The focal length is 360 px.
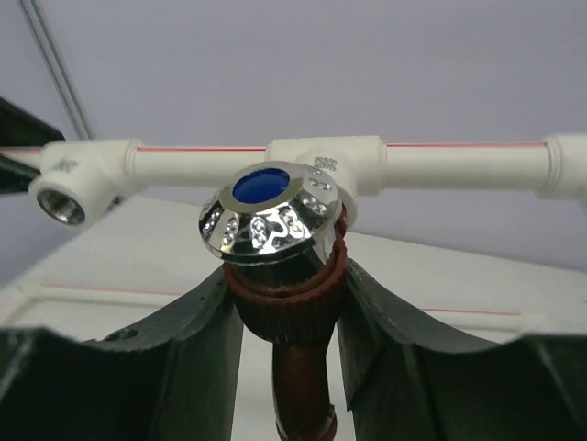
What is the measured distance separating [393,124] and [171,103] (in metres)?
0.462

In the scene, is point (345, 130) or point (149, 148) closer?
point (149, 148)

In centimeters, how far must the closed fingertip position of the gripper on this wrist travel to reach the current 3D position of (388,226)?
62.0

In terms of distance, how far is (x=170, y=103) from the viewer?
758 mm

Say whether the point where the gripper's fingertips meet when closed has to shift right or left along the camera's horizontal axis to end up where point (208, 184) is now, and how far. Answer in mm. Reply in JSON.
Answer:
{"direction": "left", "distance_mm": 52}

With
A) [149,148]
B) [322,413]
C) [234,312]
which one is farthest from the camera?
[149,148]

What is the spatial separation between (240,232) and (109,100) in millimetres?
871

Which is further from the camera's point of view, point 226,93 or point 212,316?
point 226,93

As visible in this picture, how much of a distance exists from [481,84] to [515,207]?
0.743 feet

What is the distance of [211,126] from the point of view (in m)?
0.755

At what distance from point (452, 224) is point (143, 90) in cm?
69.6

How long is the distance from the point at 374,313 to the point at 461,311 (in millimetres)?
558

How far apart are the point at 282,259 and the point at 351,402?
0.139 ft

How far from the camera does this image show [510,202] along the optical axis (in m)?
0.622

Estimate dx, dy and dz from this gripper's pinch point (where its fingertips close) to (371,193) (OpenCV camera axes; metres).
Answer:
(0.045, -0.036, 0.053)

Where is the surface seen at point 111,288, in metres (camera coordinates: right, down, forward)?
(-0.347, 0.118, 0.674)

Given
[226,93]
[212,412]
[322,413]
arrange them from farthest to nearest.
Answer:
[226,93]
[322,413]
[212,412]

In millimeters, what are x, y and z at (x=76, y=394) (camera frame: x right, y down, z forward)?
(-23, 18, 37)

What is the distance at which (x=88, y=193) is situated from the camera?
0.209 metres

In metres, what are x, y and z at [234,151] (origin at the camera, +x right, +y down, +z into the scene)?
(-0.036, -0.044, 0.214)

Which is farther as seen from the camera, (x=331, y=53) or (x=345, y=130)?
(x=345, y=130)

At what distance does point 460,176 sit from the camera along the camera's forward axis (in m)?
0.192

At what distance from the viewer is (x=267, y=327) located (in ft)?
0.368

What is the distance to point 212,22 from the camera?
0.628m

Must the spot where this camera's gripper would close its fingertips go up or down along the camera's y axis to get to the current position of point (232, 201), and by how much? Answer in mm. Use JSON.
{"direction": "up", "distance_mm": 24}

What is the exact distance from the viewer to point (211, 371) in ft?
0.246

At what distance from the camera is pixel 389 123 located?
24.40 inches
